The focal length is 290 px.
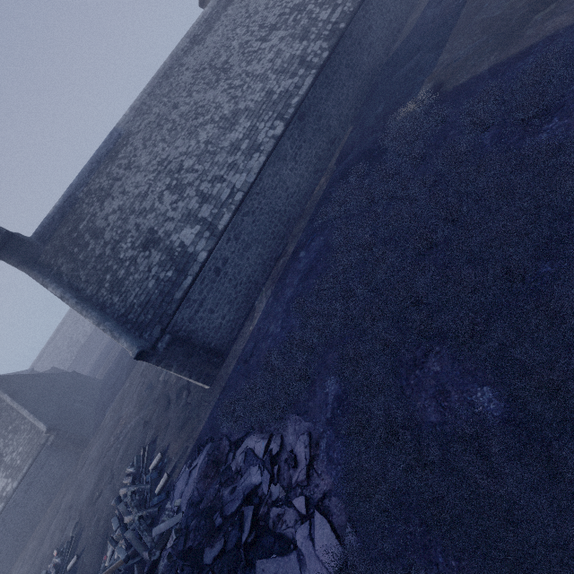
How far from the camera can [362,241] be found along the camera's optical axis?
8.58 m

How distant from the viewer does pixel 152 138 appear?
14.5m

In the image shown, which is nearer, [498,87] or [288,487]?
[288,487]

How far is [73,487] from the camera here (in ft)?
66.8

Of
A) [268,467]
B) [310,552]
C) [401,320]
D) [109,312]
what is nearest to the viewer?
[310,552]

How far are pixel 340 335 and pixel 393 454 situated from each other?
3225 mm

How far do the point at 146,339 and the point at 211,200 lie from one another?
6.32m

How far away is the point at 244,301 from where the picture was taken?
12773mm

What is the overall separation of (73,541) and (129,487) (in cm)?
680

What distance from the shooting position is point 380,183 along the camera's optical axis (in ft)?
30.2

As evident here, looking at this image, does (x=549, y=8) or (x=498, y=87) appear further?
(x=549, y=8)

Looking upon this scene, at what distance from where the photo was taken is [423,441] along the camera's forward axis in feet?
15.3

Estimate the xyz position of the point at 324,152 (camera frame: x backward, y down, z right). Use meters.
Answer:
(-14.35, -6.75, 1.86)

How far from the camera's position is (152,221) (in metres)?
12.7

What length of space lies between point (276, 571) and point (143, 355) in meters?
7.75

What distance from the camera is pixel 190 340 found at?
1173 centimetres

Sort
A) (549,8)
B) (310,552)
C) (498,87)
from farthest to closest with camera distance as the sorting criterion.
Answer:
(549,8), (498,87), (310,552)

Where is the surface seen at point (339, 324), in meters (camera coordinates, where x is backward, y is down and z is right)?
(-7.62, 0.99, 1.39)

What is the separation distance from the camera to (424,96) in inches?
392

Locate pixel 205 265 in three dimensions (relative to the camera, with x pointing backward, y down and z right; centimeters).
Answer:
(-1186, -91, -335)

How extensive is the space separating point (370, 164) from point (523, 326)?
28.5 feet

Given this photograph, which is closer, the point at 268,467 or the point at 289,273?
the point at 268,467

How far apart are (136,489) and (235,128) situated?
1613 cm
